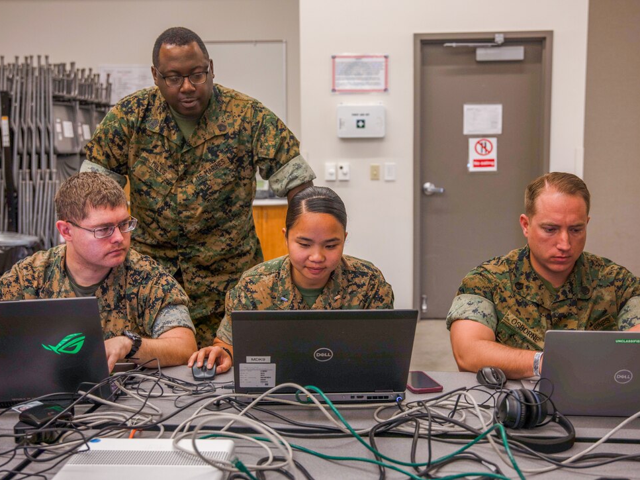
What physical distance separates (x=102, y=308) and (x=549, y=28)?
3.44 metres

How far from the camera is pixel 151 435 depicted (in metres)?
1.14

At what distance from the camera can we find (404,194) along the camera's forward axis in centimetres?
414

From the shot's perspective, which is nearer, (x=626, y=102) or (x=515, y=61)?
(x=515, y=61)

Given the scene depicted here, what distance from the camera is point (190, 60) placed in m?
1.93

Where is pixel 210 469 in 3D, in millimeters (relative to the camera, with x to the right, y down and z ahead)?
(-168, 351, 934)

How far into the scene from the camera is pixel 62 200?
1.62 m

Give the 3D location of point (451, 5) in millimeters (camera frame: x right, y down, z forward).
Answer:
(856, -1529, 3960)

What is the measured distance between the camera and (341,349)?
1.20m

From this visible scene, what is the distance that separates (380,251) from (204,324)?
2.09m

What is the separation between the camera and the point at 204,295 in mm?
2290

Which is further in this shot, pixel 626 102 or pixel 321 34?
pixel 626 102

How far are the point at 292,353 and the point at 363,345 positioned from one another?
0.14 meters

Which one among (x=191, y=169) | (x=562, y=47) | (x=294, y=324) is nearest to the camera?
(x=294, y=324)

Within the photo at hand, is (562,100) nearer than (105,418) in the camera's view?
No

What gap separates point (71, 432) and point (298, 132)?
176 inches

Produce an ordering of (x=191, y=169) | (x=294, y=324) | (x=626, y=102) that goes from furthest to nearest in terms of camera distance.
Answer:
(x=626, y=102)
(x=191, y=169)
(x=294, y=324)

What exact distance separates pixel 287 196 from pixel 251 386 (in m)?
1.08

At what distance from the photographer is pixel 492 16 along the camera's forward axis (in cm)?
395

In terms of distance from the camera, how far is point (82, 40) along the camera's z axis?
210 inches

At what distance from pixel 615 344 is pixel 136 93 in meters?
1.75

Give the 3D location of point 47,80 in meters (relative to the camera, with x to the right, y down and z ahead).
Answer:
(-2.01, -1.18, 4.53)

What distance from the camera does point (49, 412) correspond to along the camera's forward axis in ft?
3.85
